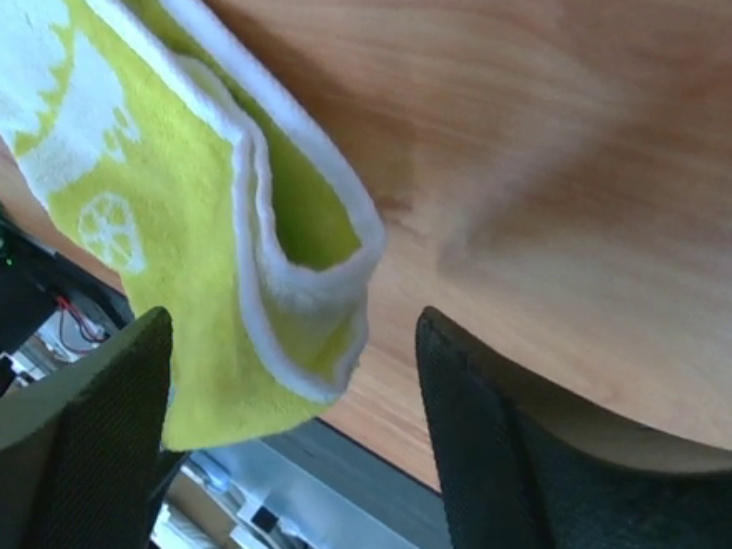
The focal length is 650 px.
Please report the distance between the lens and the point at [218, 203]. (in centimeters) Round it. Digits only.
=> 15
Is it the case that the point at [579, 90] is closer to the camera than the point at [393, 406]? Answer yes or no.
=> Yes.
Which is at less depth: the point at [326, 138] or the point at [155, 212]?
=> point at [326, 138]
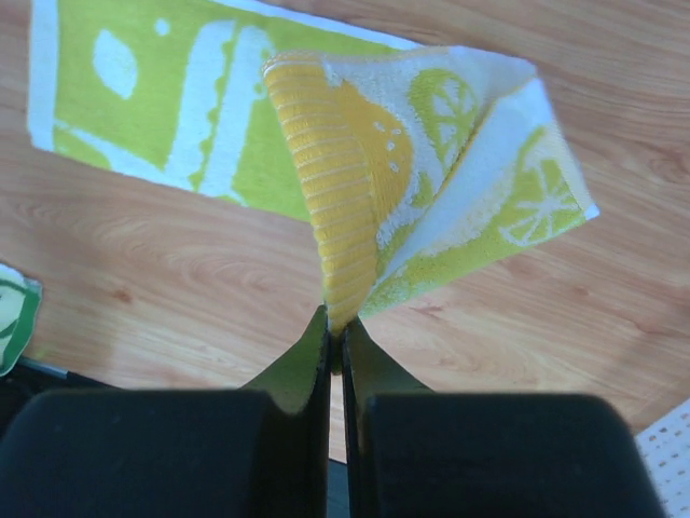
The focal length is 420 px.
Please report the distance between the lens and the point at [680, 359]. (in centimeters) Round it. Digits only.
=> 32
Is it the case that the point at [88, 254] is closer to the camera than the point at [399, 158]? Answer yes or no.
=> No.
